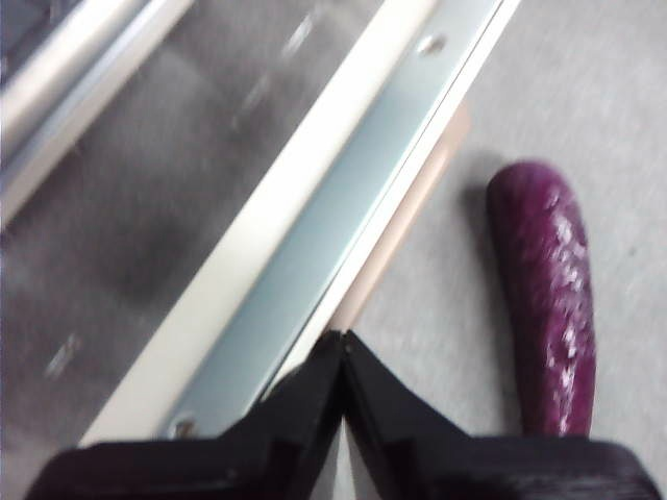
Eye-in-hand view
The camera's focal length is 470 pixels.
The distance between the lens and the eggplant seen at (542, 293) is 0.222 m.
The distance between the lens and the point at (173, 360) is 0.105 m.
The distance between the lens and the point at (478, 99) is 0.268 m.
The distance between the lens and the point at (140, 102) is 0.239 m.
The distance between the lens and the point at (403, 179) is 0.119 m.
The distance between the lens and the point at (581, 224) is 0.227 m.
